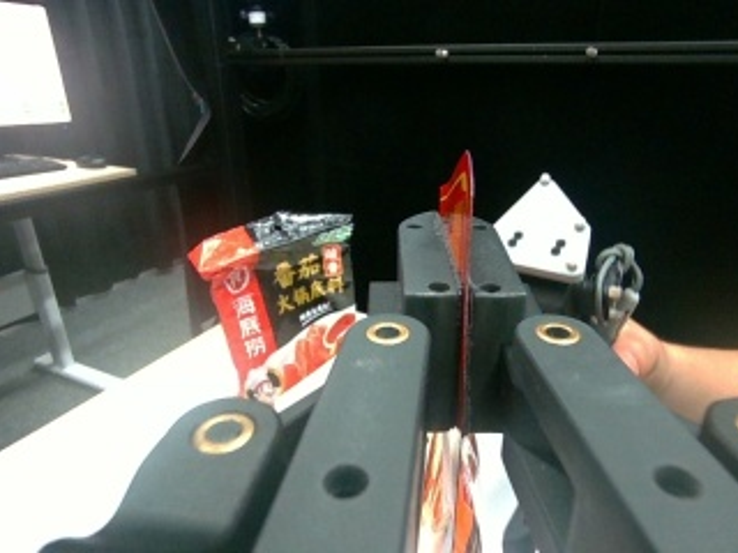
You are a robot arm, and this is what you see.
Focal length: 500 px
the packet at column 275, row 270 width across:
135 millimetres
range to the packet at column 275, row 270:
459 millimetres
